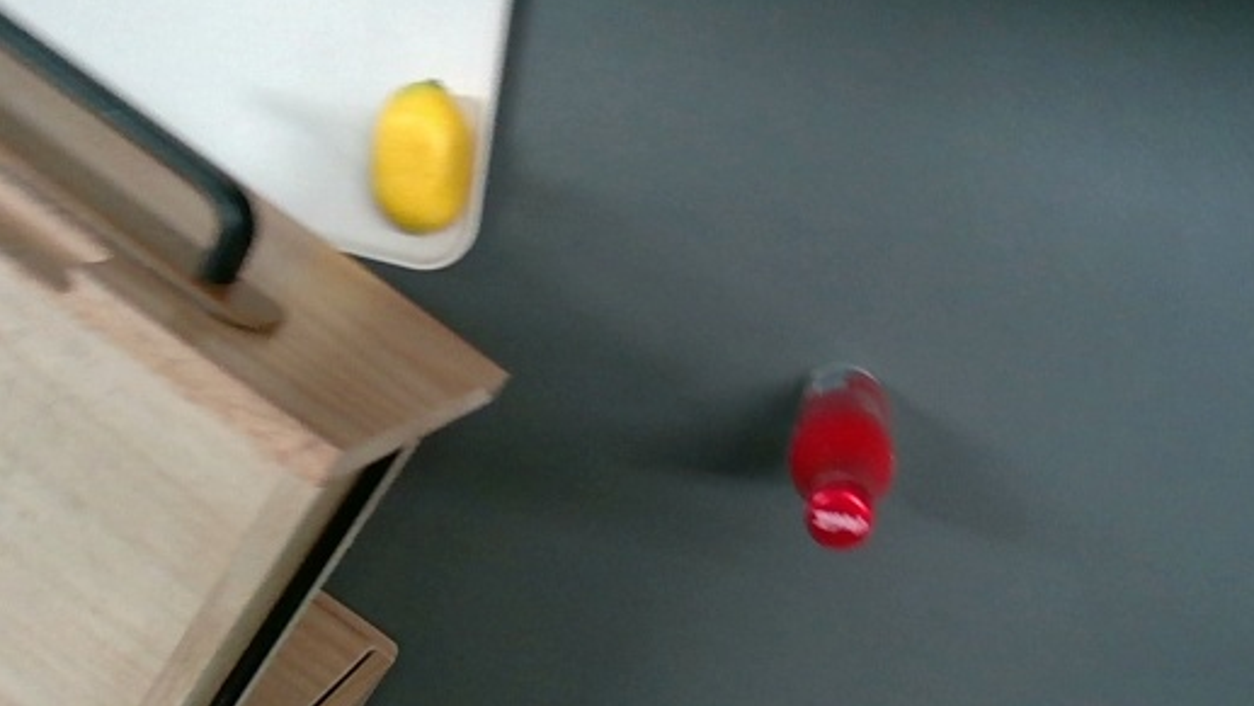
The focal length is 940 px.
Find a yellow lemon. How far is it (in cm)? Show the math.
Location: (425, 139)
Edges: (423, 81), (423, 231)
Size in pixels = 231 − 81 = 150 px
Actual size ≈ 8.1 cm
Distance = focal length × actual size ÷ size in pixels = 940 × 8.1 ÷ 150 = 50.8 cm
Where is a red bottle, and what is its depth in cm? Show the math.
Location: (840, 450)
Edges: (789, 457), (893, 457)
Size in pixels = 893 − 789 = 104 px
Actual size ≈ 5.0 cm
Distance = focal length × actual size ÷ size in pixels = 940 × 5.0 ÷ 104 = 45.2 cm
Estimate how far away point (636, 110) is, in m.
0.534
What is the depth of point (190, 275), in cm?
30.2
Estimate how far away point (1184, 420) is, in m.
0.555
